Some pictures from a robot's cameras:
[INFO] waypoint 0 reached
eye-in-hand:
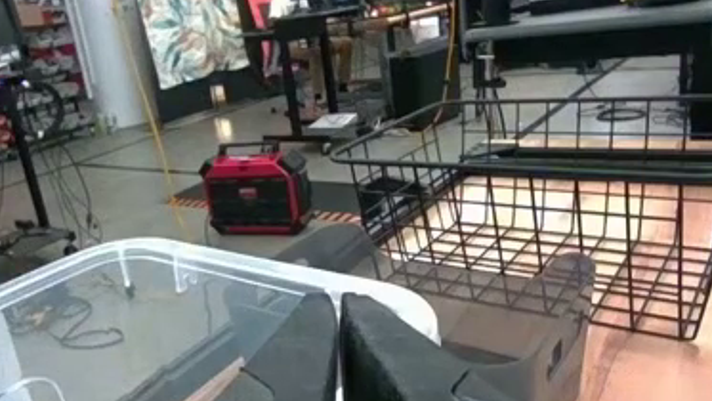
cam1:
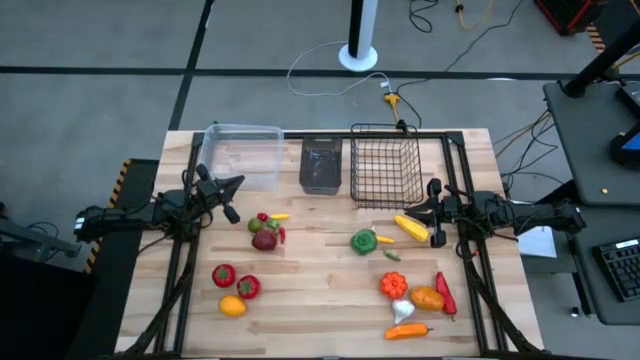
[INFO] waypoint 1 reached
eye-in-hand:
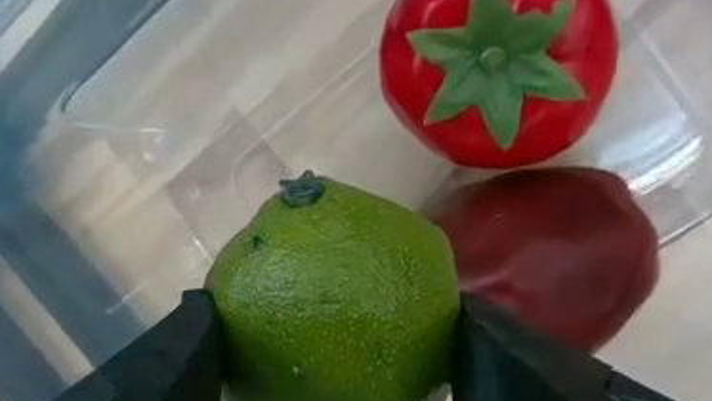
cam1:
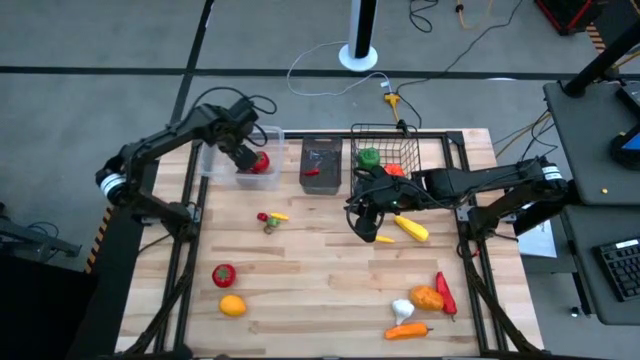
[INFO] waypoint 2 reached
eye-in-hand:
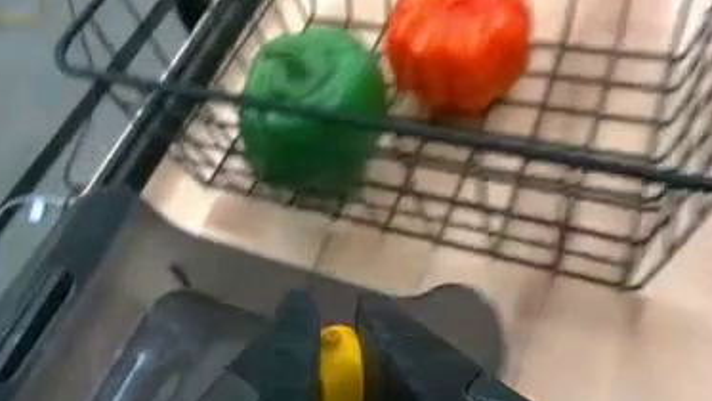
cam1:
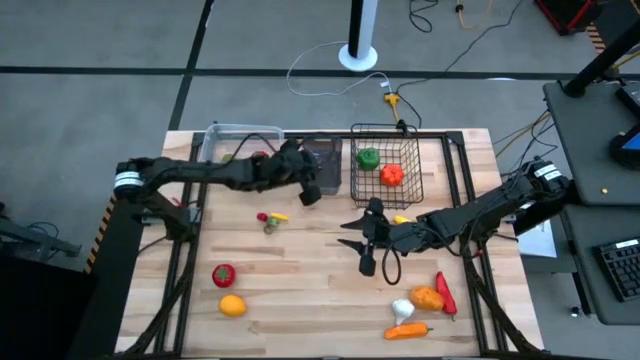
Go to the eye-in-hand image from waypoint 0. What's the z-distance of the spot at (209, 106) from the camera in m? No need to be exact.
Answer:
4.6 m.
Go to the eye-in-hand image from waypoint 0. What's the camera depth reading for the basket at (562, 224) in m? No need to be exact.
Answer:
0.6 m.
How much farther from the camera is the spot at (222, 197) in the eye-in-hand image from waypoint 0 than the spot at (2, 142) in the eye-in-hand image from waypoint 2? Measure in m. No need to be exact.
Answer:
1.3 m.
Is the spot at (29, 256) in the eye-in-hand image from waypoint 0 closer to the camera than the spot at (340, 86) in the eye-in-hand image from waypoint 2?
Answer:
No.
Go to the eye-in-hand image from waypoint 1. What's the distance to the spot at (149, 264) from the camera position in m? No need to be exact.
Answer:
0.3 m.
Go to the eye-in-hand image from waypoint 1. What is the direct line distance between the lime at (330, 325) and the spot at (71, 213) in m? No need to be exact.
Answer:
0.2 m.
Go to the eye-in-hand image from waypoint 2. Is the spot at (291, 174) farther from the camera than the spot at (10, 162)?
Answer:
No.
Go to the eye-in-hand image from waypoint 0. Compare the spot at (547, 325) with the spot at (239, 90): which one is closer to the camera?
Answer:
The spot at (547, 325).
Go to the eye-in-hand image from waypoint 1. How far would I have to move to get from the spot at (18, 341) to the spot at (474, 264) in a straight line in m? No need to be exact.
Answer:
0.2 m.
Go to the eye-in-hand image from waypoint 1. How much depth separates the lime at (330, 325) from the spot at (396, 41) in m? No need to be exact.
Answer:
0.1 m.
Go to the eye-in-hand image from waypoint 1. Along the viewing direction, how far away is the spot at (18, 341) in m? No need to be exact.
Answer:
0.3 m.
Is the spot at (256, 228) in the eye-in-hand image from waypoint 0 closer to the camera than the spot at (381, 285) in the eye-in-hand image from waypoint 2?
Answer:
No.
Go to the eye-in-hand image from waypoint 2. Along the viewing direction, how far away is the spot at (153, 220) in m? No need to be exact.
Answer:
0.3 m.
